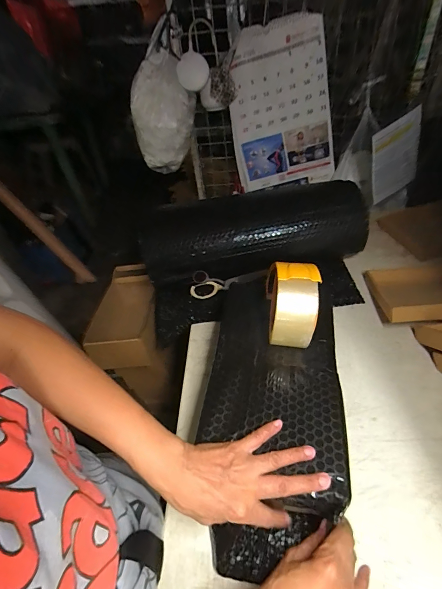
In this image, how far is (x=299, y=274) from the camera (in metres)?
0.402

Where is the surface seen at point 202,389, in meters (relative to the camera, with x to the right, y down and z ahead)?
(-0.034, 0.174, 0.573)

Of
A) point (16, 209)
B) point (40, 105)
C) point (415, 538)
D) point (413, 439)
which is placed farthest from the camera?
point (40, 105)

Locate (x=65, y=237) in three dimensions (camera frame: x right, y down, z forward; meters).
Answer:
(-0.934, -0.346, 1.915)

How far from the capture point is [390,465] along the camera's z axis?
1.451ft

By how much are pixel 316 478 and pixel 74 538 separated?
8.83 inches

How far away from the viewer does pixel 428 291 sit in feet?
2.199

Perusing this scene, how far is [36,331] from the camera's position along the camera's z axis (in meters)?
0.328

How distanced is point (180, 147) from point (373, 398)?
88.8cm

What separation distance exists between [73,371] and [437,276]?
72.0 cm

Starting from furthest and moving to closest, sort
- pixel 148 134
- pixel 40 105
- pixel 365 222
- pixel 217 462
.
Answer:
pixel 40 105
pixel 148 134
pixel 365 222
pixel 217 462

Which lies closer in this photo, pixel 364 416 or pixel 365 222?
pixel 364 416

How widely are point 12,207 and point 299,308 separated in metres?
1.541

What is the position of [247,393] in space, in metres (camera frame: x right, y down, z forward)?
(0.036, 0.129, 0.407)

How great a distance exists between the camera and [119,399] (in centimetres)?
33.5

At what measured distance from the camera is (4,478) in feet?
0.608

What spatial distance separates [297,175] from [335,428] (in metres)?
0.970

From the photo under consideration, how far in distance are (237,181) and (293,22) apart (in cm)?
48.4

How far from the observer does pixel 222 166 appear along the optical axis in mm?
1174

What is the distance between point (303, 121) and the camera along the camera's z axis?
99.7 cm

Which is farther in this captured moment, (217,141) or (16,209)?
(16,209)

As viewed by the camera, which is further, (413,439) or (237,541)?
(413,439)

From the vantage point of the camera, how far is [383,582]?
1.164ft
